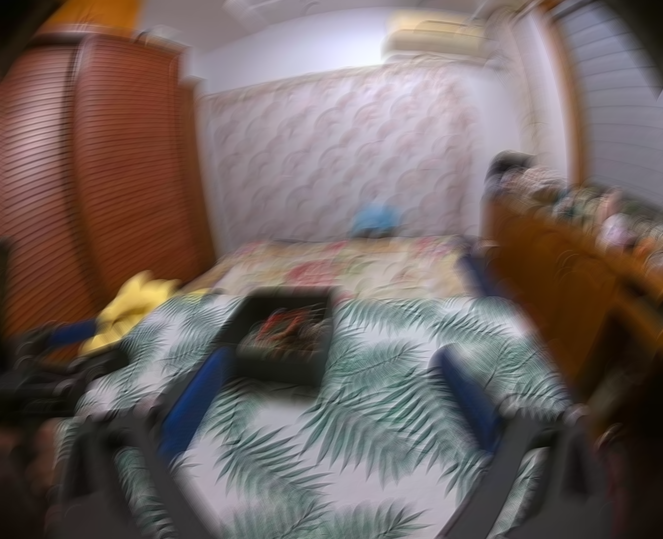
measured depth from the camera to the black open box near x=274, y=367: 252 millimetres.
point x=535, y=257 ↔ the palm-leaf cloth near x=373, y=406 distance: 1535 millimetres.
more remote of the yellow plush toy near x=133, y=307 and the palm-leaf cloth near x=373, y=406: The yellow plush toy.
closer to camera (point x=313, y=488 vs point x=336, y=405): Point x=313, y=488.
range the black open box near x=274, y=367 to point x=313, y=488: 131 millimetres.
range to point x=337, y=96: 1696 millimetres.
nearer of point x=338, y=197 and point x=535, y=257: Point x=535, y=257.
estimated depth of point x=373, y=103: 1683 millimetres.
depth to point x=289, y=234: 2277 millimetres.
